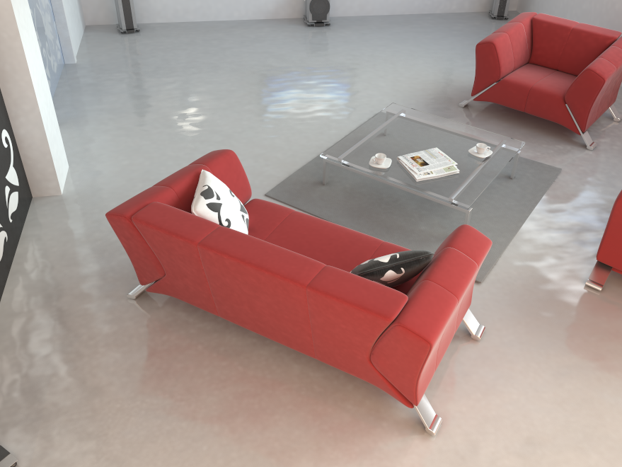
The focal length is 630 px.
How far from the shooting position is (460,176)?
171 inches

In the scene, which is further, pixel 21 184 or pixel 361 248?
pixel 21 184

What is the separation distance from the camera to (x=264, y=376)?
3.28 meters

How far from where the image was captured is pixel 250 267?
2866mm

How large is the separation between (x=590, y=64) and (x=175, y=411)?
416 centimetres

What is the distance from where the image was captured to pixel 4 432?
2996mm

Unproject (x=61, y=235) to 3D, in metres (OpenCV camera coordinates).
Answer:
(-1.65, 0.02, 4.21)

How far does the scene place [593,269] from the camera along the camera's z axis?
12.7 feet

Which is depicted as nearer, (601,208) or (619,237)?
(619,237)

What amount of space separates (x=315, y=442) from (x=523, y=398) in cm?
110

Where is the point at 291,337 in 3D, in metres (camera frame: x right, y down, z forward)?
(-0.10, 0.51, 3.13)

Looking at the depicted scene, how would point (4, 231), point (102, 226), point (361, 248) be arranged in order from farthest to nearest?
point (102, 226), point (4, 231), point (361, 248)

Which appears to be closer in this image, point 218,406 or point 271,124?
point 218,406

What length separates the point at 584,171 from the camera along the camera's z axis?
499 cm

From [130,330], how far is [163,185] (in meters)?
0.83

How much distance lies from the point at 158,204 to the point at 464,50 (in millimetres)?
4990

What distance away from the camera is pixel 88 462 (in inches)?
113

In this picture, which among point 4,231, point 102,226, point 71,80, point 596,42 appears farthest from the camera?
point 71,80

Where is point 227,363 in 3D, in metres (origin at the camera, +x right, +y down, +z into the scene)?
(-0.44, 0.69, 3.35)

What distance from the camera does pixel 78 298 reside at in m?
3.73

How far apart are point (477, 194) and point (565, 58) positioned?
2324 mm

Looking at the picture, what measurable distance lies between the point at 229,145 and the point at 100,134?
43.5 inches

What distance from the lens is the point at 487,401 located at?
3165mm
